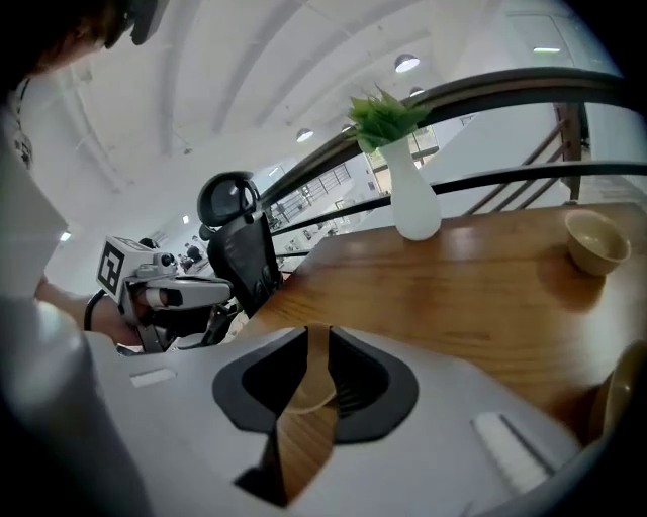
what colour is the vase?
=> The vase is white.
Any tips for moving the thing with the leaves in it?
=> Grip it gently around the body and keep it upright, since it's tall and could tip over.
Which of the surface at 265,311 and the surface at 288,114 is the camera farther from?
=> surface at 288,114
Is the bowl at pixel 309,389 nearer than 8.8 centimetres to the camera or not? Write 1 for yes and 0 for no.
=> 0
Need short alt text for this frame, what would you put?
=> Wrist view of a wooden table by a railing
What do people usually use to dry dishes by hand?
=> A tea towel
